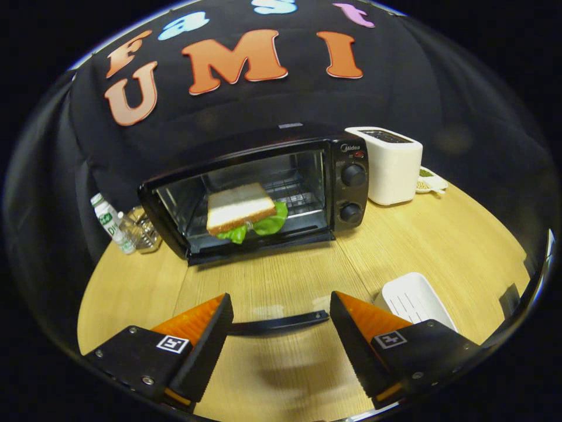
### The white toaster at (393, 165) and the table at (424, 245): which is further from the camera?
the white toaster

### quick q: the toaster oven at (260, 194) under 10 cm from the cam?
no

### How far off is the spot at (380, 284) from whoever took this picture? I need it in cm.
23.6 cm

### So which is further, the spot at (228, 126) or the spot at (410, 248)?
the spot at (228, 126)

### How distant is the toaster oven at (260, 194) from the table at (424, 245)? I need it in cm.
31.5 cm

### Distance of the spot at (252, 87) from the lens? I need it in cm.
52.1 cm

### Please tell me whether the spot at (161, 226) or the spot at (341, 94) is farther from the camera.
the spot at (341, 94)

